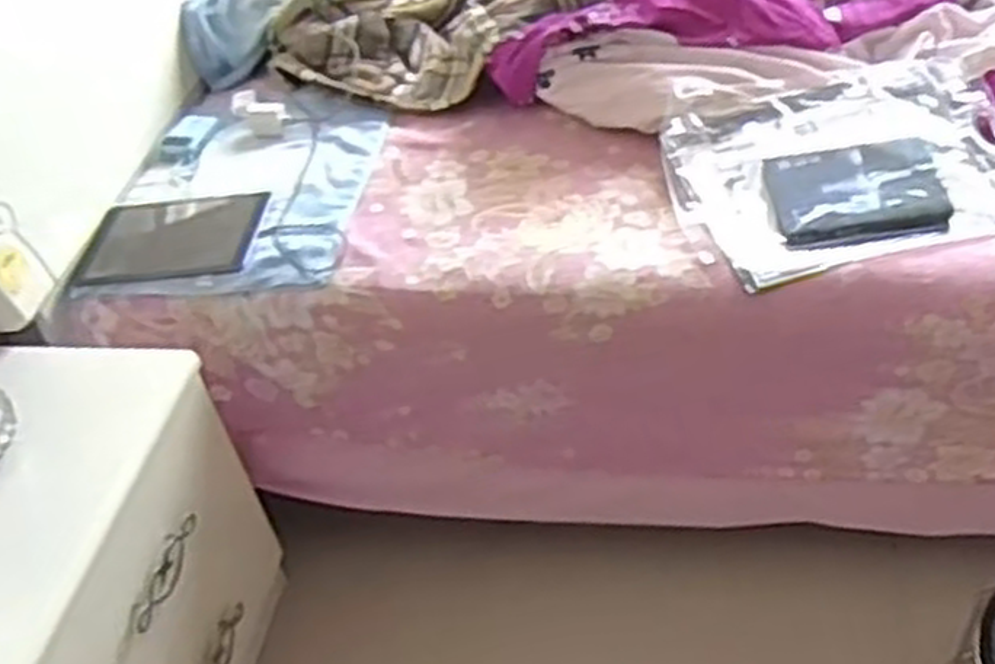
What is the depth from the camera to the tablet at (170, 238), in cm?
146.4
